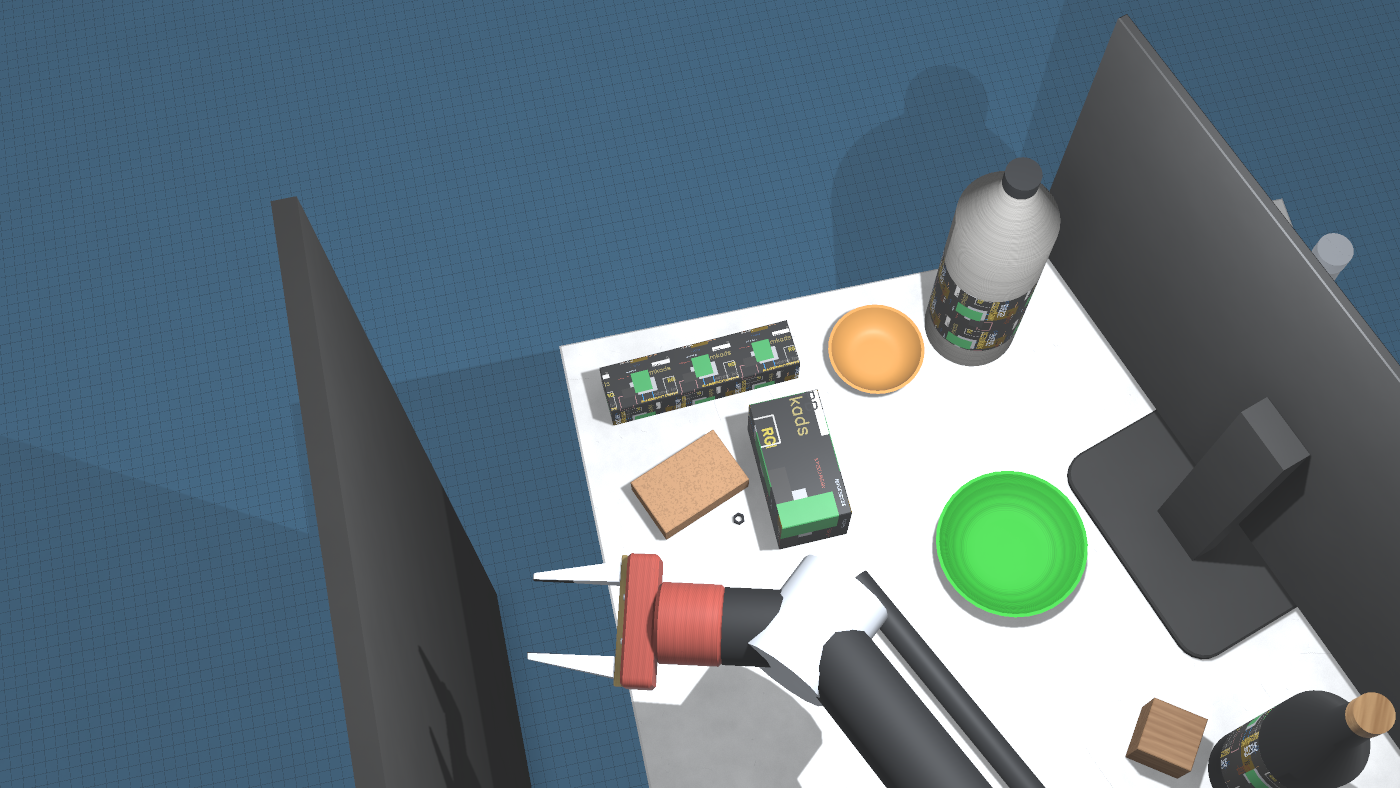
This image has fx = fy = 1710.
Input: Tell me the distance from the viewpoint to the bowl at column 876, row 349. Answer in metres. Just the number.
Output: 1.65
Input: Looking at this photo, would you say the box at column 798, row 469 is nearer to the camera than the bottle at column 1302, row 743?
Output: No.
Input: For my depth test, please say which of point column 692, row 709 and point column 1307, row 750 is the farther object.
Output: point column 692, row 709
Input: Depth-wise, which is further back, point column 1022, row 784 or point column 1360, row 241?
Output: point column 1360, row 241
